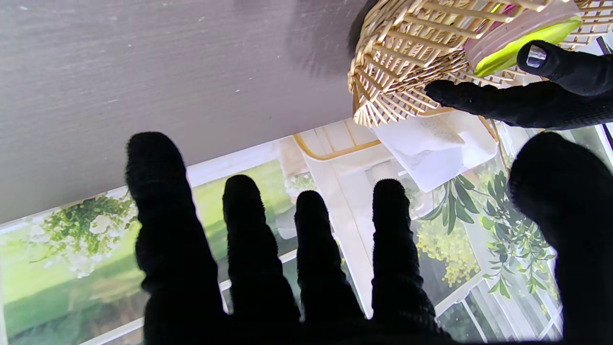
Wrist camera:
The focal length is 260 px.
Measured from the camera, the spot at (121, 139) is 278 millimeters away.
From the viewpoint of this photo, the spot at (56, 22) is 129 millimeters away.
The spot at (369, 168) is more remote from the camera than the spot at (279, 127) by 104 millimeters.
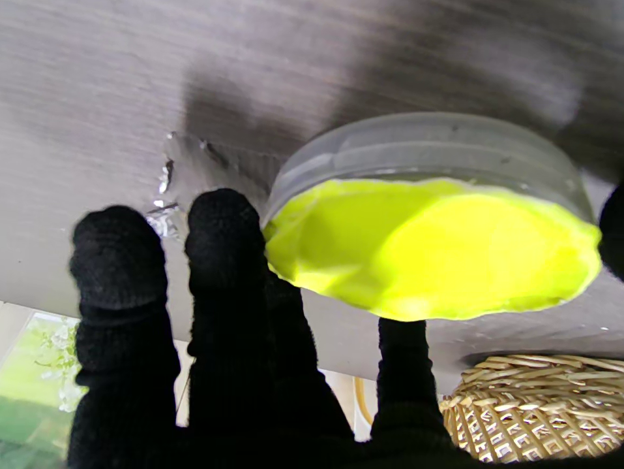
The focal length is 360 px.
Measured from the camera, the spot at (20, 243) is 207 millimeters away.
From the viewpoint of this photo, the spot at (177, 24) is 66 millimeters away.
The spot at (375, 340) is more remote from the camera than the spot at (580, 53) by 225 millimeters.
